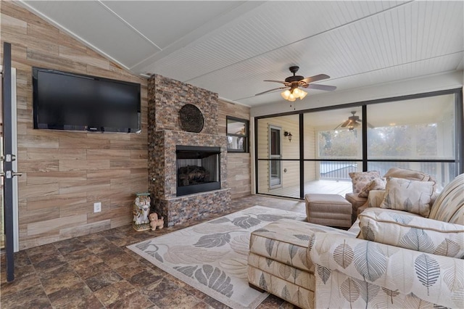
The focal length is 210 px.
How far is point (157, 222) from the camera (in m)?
3.346
